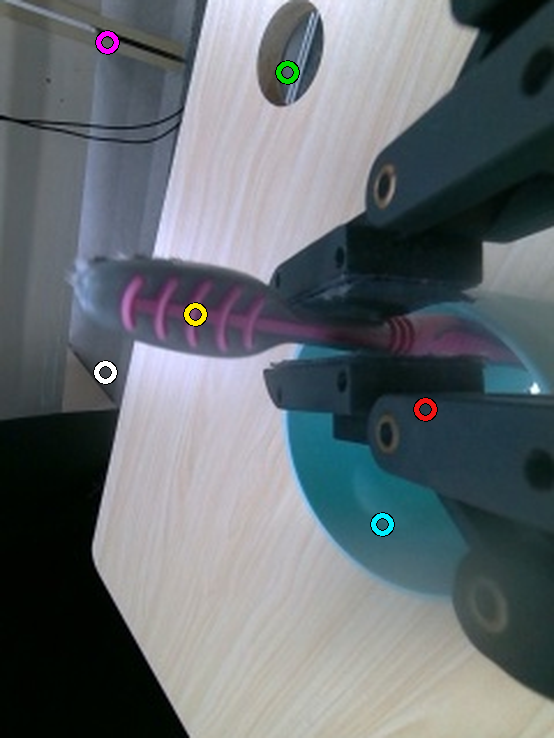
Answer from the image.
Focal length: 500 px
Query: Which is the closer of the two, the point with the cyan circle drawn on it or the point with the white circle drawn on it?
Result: point with the cyan circle drawn on it
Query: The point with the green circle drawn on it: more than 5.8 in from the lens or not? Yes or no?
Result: yes
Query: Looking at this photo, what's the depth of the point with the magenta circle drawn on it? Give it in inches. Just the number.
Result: 48
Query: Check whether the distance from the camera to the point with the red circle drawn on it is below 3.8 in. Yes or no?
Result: yes
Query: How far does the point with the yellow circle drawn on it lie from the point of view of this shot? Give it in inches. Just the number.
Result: 3
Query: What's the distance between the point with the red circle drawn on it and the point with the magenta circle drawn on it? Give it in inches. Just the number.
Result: 58
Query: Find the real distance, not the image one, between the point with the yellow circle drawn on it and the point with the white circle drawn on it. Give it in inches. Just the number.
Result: 77
